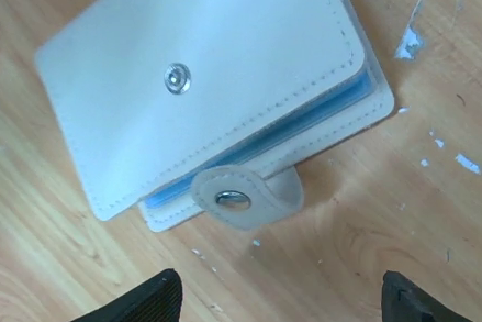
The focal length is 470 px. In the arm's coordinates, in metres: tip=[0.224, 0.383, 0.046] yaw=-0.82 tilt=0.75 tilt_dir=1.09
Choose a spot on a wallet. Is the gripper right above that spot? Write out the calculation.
Wallet: pixel (212, 75)
Going straight down, the gripper lands at: (303, 264)
Offset right in the picture ≈ -0.018 m
Offset up in the picture ≈ 0.063 m
Picture right, in the arm's axes = (cos(yaw), sin(yaw)) = (cos(-0.82), sin(-0.82)) = (0.682, -0.731)
Picture up, in the arm's axes = (-sin(yaw), cos(yaw)) = (0.731, 0.682)
Move = offset right × picture right + offset up × picture up = -0.018 × (0.682, -0.731) + 0.063 × (0.731, 0.682) = (0.034, 0.056) m
Target = tip + move = (0.224, 0.383) + (0.034, 0.056) = (0.258, 0.439) m
Length of the move = √(0.034² + 0.056²) = 0.066 m
Lined up (within 0.02 m)? 0.066 ≥ 0.02, so no
